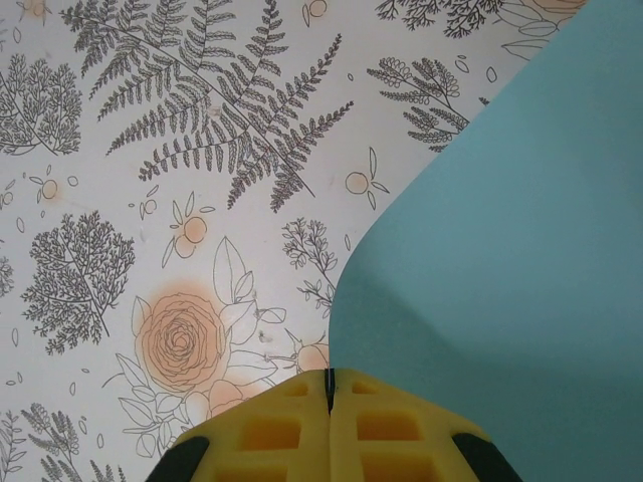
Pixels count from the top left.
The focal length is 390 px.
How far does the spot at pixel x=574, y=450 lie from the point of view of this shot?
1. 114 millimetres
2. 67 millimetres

1.

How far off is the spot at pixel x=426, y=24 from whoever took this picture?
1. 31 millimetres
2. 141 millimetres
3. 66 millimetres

2.

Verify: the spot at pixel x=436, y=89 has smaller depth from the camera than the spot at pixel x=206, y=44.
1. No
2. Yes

2.

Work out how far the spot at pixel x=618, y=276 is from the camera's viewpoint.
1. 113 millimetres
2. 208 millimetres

1.

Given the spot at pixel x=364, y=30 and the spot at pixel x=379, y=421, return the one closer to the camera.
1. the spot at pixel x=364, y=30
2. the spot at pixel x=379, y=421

2.

